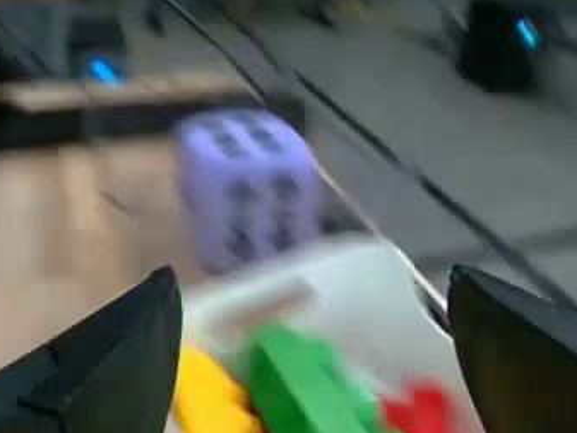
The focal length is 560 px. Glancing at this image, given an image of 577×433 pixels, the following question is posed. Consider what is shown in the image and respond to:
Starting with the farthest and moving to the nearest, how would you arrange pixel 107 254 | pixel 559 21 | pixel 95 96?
pixel 559 21 → pixel 95 96 → pixel 107 254

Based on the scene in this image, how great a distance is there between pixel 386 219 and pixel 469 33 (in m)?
1.733

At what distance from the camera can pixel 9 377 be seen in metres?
0.065

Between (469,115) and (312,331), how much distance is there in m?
2.844

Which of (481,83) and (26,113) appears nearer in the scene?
(26,113)

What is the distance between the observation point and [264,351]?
23.3 cm

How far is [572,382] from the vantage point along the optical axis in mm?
71

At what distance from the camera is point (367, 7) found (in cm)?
459.6

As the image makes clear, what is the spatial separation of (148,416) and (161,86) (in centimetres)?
57.8

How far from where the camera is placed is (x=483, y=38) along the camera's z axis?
3.152 m

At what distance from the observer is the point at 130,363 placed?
7.6 centimetres

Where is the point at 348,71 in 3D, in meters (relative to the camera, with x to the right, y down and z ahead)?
(0.362, -0.886, 3.403)

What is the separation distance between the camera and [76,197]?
1.471ft

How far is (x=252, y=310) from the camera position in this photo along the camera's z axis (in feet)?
0.815

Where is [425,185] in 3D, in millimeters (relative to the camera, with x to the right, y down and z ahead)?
(546, -124, 2253)

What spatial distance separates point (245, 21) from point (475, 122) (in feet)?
6.930

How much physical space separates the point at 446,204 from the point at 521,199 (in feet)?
1.022

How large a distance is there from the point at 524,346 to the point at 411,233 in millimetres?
1914

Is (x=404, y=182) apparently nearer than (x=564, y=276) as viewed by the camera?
No

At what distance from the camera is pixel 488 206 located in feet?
7.017

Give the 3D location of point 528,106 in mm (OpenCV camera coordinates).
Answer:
(1303, -598, 3061)

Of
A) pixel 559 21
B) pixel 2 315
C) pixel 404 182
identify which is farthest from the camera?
pixel 559 21

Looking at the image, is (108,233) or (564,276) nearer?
(108,233)
